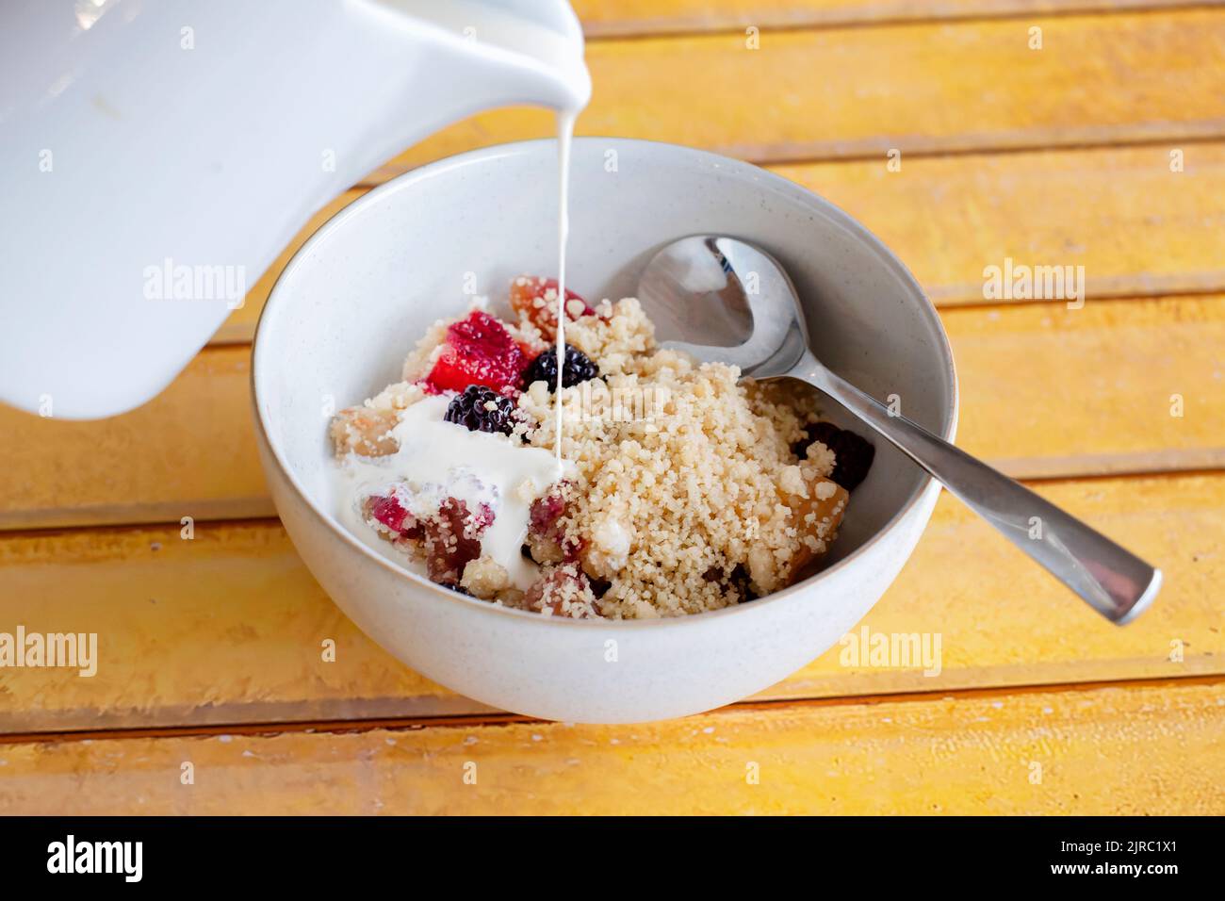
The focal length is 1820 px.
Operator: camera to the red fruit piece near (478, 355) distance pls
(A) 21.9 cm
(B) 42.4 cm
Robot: B
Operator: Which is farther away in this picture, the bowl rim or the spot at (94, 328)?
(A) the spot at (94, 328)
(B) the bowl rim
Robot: B
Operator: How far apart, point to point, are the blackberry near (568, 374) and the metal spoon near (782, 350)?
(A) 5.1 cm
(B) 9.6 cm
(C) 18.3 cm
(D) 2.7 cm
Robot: A
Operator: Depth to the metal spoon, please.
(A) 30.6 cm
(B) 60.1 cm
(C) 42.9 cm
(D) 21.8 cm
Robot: C
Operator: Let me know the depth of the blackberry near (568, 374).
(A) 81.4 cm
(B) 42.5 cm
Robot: B
